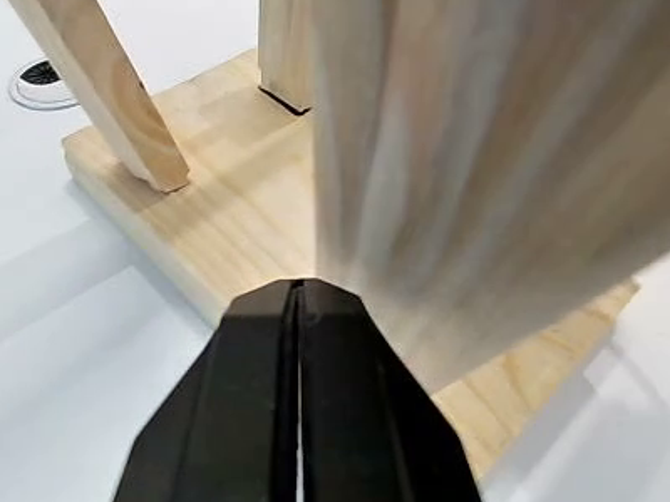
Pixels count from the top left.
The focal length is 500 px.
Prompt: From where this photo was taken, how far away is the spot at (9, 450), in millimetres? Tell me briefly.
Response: Looking through the camera, the spot at (9, 450) is about 177 mm away.

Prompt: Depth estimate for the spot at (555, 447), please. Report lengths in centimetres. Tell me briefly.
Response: Looking through the camera, the spot at (555, 447) is about 19.6 cm away.

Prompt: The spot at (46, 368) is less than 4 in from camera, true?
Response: Nope.

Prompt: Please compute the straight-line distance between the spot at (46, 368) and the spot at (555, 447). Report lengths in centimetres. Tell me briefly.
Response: distance from the spot at (46, 368) to the spot at (555, 447) is roughly 20.1 cm

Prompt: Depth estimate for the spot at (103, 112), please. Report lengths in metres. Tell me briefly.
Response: The camera sees the spot at (103, 112) at a depth of 0.193 m.

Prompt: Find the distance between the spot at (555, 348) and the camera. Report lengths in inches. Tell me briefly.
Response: In this image, the depth of the spot at (555, 348) is roughly 8.0 in.

